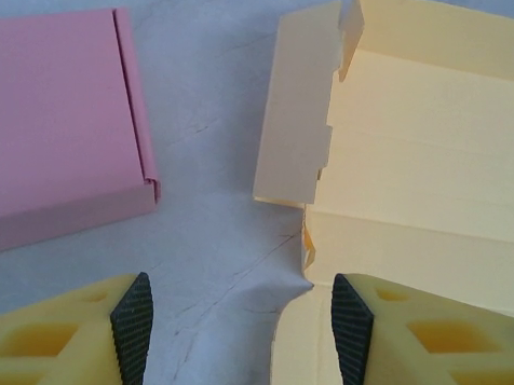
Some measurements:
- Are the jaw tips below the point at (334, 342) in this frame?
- No.
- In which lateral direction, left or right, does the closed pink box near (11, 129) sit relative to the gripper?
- Going by the photo, left.
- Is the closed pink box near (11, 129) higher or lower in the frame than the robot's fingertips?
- In the frame, the closed pink box near (11, 129) appears higher than the robot's fingertips.
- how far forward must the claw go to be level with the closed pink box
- Approx. 10.2 cm.
